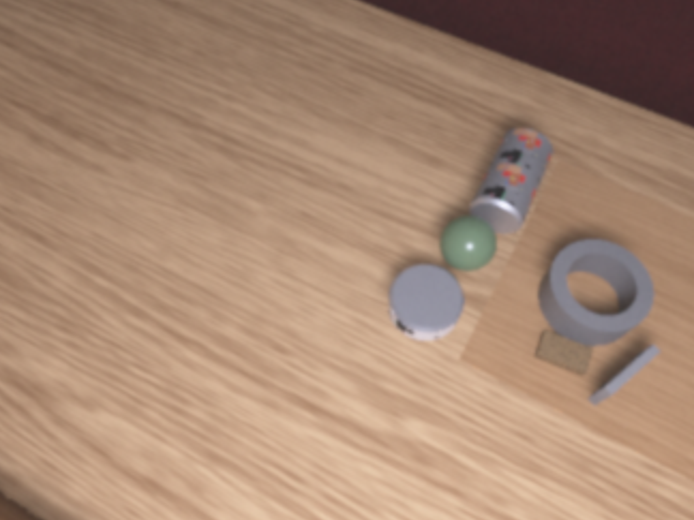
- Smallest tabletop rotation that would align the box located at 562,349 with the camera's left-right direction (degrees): 23
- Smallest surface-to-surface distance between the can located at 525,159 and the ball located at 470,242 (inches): 0.5
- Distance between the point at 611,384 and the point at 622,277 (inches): 5.5
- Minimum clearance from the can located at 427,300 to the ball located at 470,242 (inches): 0.4
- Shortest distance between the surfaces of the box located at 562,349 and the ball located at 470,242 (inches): 3.8
